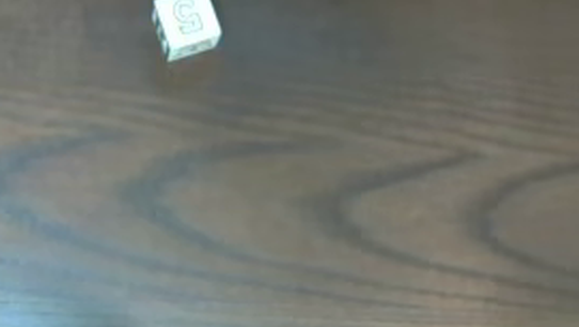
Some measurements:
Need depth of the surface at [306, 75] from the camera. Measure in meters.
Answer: 0.424
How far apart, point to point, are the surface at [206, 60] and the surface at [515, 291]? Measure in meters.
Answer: 0.239
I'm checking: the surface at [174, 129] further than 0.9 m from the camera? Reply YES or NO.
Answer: NO
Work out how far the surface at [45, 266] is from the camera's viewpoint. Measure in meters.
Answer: 0.378
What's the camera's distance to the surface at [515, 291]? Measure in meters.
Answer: 0.443
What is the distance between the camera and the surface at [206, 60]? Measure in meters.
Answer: 0.411
